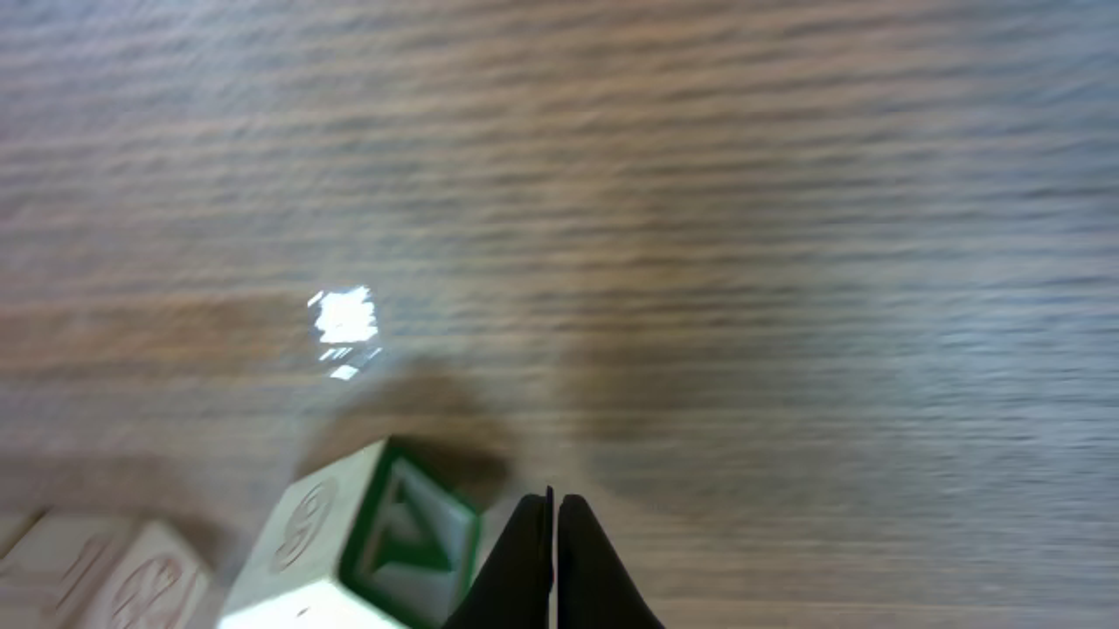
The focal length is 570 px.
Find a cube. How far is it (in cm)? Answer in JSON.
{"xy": [362, 552], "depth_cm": 8.9}
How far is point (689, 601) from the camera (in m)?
0.134
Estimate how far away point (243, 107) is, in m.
0.072
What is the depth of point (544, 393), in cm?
9.7
